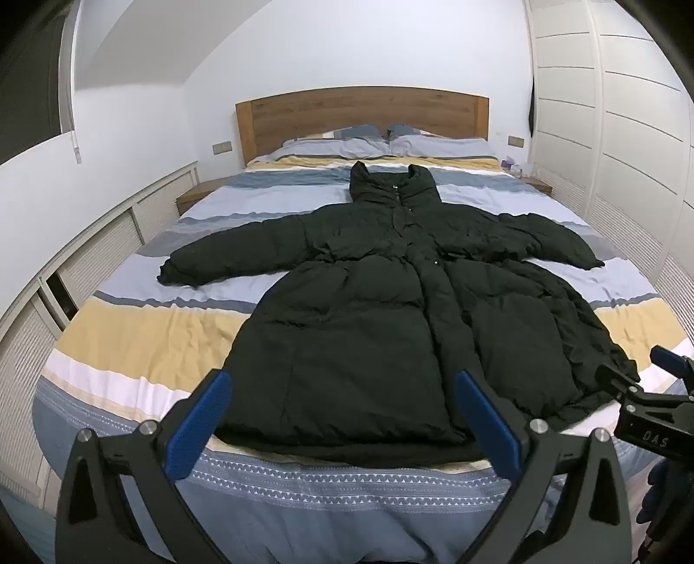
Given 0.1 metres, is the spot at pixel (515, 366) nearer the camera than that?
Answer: No
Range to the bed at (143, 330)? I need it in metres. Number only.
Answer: 0.38
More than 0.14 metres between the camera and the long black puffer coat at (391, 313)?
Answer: Yes
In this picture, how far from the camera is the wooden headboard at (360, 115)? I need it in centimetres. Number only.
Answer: 153
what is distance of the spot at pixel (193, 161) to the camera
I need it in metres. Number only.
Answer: 1.72
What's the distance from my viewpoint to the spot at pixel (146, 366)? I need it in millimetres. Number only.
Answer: 324
